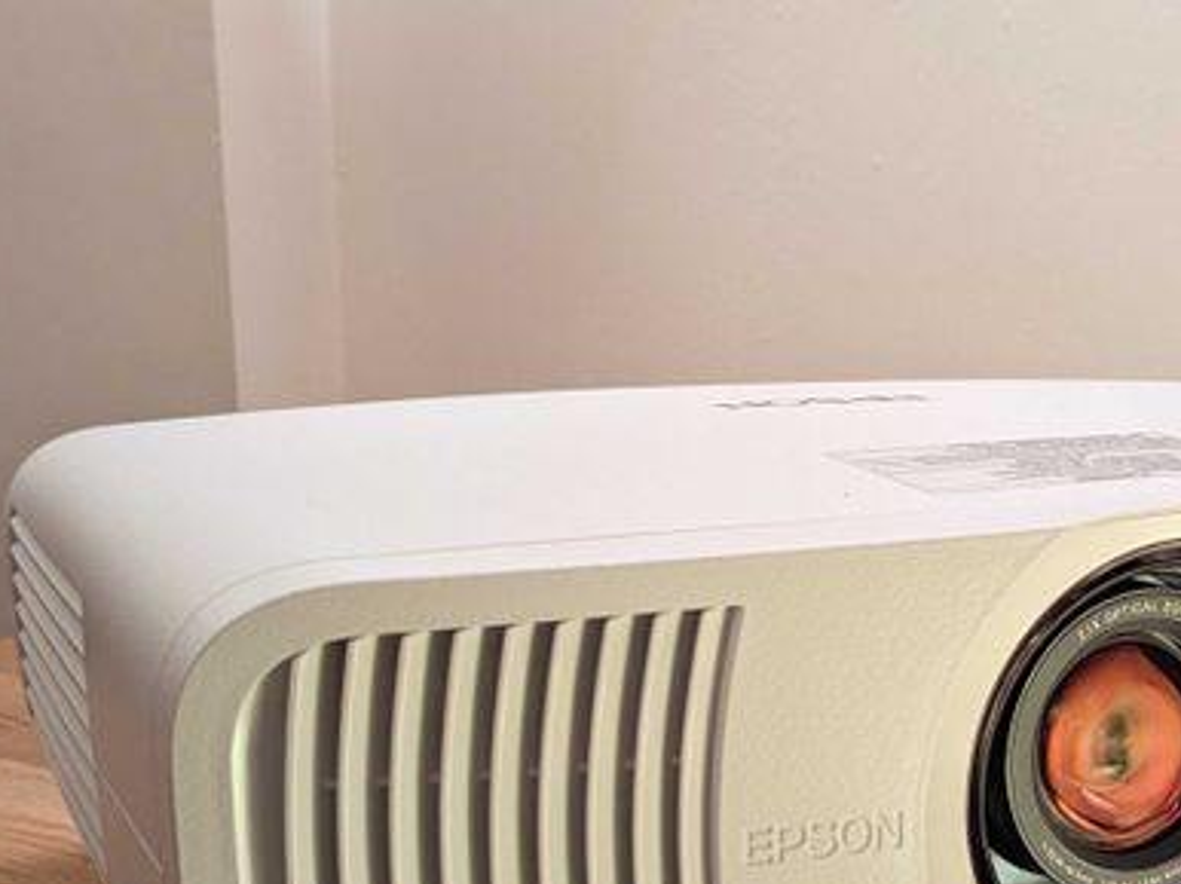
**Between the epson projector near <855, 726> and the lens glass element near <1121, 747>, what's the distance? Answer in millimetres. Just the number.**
140

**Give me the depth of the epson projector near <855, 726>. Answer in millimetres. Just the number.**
930

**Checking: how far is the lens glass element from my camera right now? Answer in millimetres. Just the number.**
1042

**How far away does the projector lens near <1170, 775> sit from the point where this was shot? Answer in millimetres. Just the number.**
1054

